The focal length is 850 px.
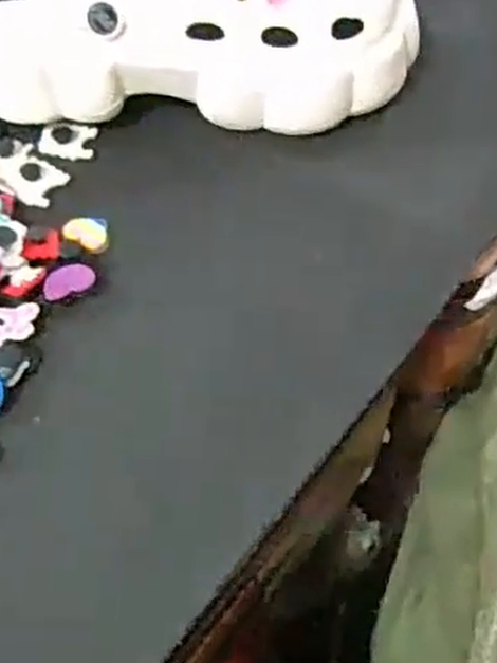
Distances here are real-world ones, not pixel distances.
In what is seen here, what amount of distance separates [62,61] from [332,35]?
14.7 cm

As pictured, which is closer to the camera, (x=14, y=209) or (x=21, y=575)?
(x=21, y=575)

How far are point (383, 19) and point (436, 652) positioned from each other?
0.427m

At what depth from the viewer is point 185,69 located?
0.463 metres

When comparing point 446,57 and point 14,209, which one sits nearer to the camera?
point 14,209

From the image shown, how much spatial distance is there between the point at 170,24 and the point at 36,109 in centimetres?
9.2

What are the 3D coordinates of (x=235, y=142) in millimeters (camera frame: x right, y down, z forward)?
(-7, -112, 504)

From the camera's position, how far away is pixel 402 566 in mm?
676

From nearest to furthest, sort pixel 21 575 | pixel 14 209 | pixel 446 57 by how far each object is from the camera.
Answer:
pixel 21 575
pixel 14 209
pixel 446 57

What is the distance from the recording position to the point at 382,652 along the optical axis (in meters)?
0.644

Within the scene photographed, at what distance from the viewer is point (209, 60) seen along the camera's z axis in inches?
18.17

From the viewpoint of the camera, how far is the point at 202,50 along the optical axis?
45.9 centimetres

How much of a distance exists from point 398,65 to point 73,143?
19.4cm

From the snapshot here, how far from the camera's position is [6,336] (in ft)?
1.313

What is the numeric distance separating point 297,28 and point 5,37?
15.6 centimetres

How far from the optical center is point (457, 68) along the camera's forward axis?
1.768ft

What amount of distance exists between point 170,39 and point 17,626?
29.9 centimetres

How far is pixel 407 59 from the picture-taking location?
510 mm

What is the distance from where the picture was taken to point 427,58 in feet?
1.786

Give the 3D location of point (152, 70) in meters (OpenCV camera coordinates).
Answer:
(-0.051, -0.141, 0.463)

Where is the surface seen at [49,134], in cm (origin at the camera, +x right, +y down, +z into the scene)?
(-11.3, -11.2, 49.2)

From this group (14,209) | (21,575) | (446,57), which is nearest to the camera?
(21,575)
